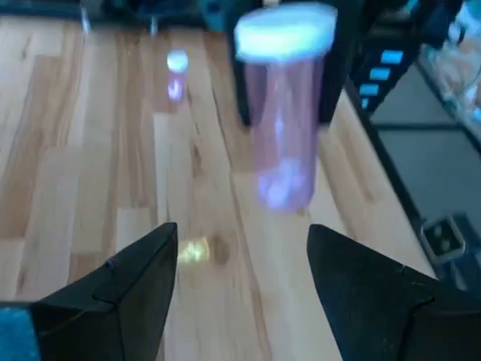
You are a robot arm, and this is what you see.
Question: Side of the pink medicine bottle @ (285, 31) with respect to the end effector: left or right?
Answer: The answer is right.

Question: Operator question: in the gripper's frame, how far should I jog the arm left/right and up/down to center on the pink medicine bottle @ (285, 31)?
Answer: Move the gripper 16 mm to the right and 68 mm up.

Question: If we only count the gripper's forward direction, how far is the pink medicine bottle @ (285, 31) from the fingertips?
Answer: Approx. 44 mm.

